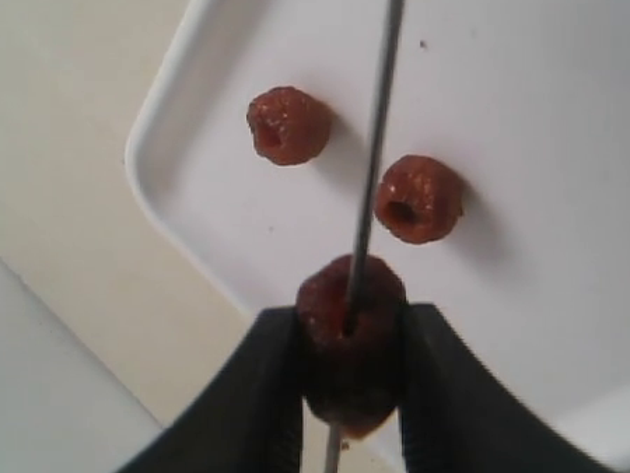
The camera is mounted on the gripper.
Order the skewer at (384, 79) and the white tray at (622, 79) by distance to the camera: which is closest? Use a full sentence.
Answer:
In this photo, of the skewer at (384, 79) and the white tray at (622, 79), the one closer to the camera is the white tray.
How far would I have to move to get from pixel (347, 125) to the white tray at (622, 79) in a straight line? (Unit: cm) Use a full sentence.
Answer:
Going straight from pixel (347, 125) to the white tray at (622, 79) covers 8.1 cm.
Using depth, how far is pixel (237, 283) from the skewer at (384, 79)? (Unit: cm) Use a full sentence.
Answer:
A string stretched from pixel (237, 283) to the skewer at (384, 79) would measure 12.2 cm.
